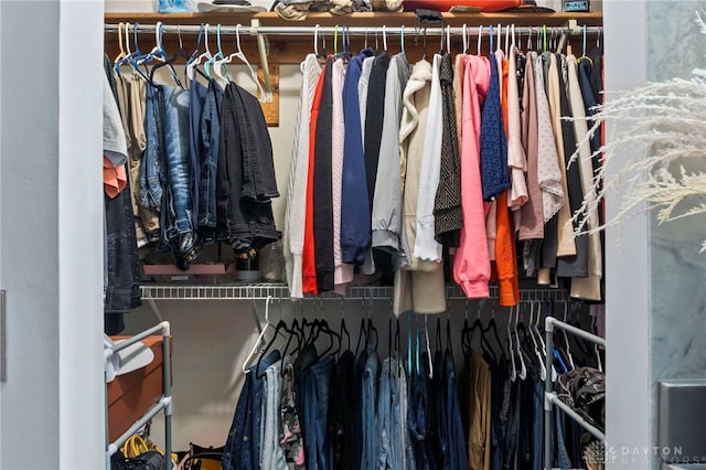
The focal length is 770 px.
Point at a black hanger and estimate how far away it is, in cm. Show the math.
Pixel: (268, 346)
Edges: (255, 376), (282, 320)
Size in pixels = √((282 − 255)² + (376 − 320)²) = 62 px
Real size ≈ 19.4 cm
Distance = focal length × real size ÷ size in pixels = 770 × 19.4 ÷ 62 = 240.9 cm
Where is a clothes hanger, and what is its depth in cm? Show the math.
Pixel: (536, 344)
Edges: (530, 301), (543, 380)
Size in pixels = √((543 − 530)² + (380 − 301)²) = 80 px
Real size ≈ 22.3 cm
Distance = focal length × real size ÷ size in pixels = 770 × 22.3 ÷ 80 = 214.6 cm
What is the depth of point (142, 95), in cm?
222.9
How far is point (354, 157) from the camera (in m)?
2.123
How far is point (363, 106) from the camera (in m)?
2.183
